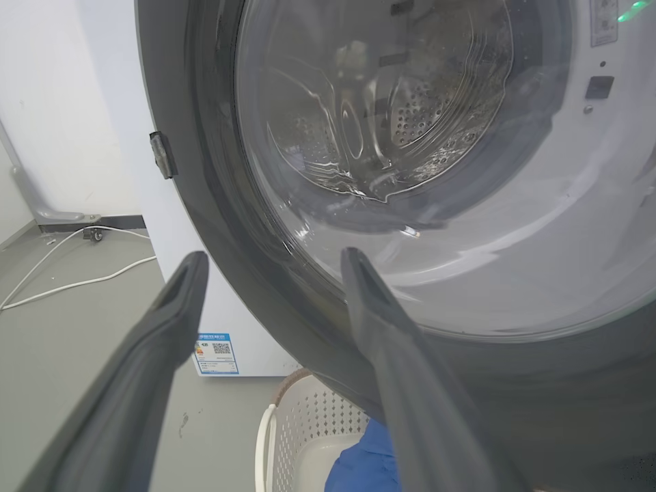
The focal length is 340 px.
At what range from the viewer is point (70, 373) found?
24.46 inches

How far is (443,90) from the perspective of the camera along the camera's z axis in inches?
14.76

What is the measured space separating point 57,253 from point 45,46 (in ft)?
1.95

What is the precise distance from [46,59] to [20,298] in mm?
640

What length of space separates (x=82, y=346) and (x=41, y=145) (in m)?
0.65

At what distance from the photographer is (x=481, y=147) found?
15.98 inches

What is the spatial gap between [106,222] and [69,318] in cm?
40.9

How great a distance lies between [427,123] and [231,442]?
54.4 centimetres

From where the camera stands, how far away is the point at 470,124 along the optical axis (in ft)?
1.30

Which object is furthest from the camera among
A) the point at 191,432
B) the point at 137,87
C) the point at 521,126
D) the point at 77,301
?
the point at 77,301

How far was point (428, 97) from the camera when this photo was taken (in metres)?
0.38

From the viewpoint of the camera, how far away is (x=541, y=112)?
14.64 inches

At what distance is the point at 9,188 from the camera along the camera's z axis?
0.89 metres

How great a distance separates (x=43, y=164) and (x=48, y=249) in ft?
0.89

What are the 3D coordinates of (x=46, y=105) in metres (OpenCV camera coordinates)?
(-0.786, -0.395, 0.829)

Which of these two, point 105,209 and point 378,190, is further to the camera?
point 105,209

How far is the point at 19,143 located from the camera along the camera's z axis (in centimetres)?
88.1

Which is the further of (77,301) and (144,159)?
(77,301)

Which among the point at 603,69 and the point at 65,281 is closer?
the point at 603,69

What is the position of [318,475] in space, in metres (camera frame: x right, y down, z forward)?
(-0.014, 0.328, 0.484)

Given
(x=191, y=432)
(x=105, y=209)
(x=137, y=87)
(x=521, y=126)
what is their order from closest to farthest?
(x=137, y=87) < (x=521, y=126) < (x=191, y=432) < (x=105, y=209)

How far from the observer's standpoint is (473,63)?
0.36m

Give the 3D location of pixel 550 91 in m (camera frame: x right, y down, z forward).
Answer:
(0.229, -0.159, 0.359)
